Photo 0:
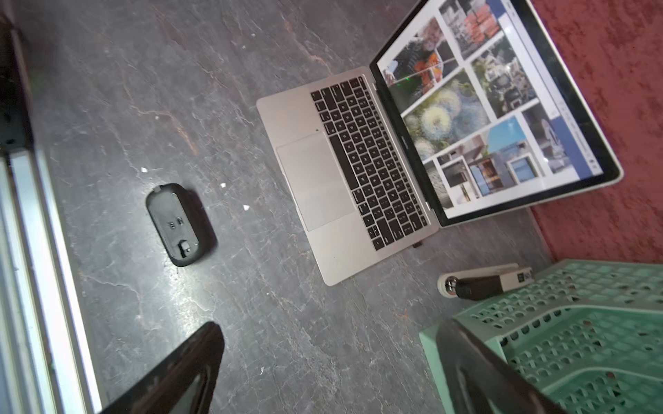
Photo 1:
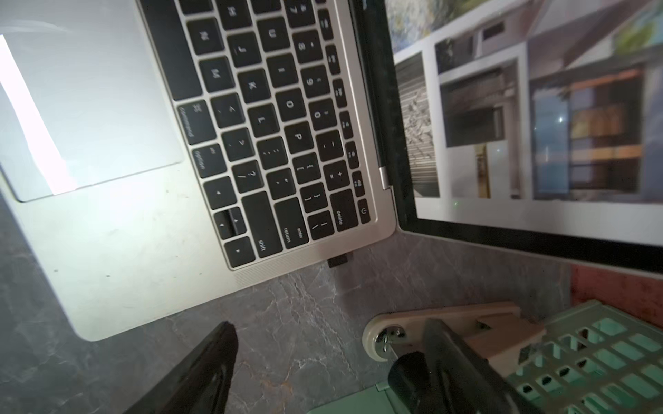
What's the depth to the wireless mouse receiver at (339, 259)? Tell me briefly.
174 millimetres from the camera.
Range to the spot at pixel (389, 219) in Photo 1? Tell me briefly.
About 172 millimetres.
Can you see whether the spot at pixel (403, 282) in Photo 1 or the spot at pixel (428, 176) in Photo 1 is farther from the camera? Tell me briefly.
The spot at pixel (403, 282) in Photo 1, it's more distant.
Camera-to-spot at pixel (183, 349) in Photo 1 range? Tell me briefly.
164 millimetres from the camera.
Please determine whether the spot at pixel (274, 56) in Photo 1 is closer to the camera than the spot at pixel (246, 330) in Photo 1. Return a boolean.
True
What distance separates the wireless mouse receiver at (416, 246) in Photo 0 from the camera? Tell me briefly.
It's 387 millimetres away.
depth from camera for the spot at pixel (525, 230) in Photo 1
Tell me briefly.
Approximately 112 millimetres.
